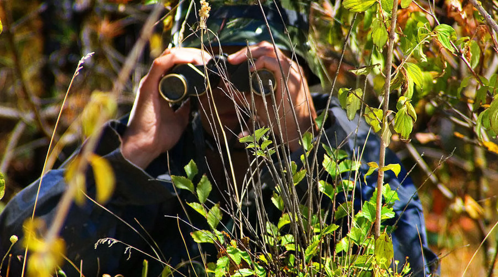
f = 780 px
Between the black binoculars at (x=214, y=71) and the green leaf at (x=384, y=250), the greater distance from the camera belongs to the black binoculars.
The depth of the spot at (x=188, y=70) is 4.1 feet.
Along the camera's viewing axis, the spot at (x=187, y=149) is 4.5 feet out.
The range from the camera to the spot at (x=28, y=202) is 4.3 feet.
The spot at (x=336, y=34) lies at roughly 4.5 feet from the camera.
